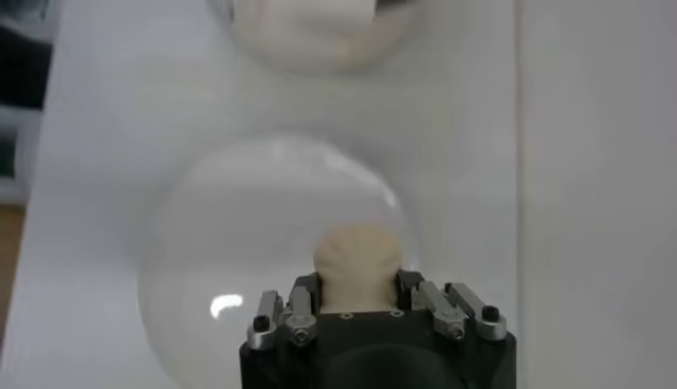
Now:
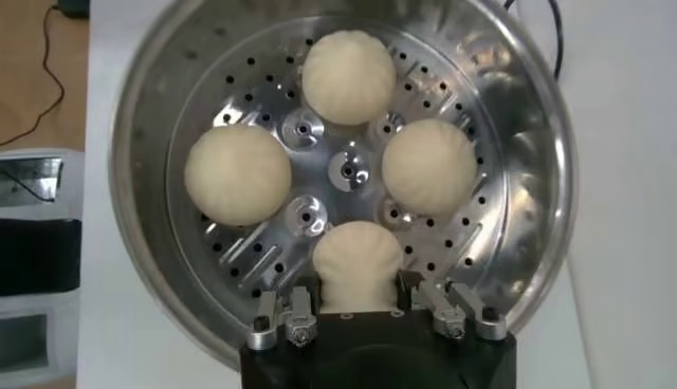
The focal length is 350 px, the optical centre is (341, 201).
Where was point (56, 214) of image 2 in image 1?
[40, 37]
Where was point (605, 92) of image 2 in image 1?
out of view
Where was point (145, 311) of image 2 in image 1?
[131, 30]
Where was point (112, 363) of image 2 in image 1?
[93, 64]
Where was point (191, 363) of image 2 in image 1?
[168, 84]
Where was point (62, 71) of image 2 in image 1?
out of view
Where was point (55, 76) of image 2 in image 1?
out of view
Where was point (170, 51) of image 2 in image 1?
out of view
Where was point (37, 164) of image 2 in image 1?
out of view
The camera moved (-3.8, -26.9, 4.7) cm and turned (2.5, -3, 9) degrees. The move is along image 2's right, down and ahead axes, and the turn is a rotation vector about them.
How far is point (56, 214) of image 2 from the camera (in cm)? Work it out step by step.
Match in image 1: (40, 37)
Lens distortion: small
Without the rotation = (40, 37) rotated by (-2.5, 3, -9) degrees = (56, 106)
Shift in y = 106 − 214 = -108 px
Pixels from centre = 106 − 201 = -95 px
Depth = (focal length × move down − pixels from centre × move ahead) / shift = (350 × (-26.9) − (-95) × 4.7) / (-108) = (-9415 − (-446.5)) / (-108) = -8968.5 / (-108) = 83.0 cm
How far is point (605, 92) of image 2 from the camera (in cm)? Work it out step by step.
Match in image 1: out of view, so can't triangulate
Depth ≈ 50.8 cm
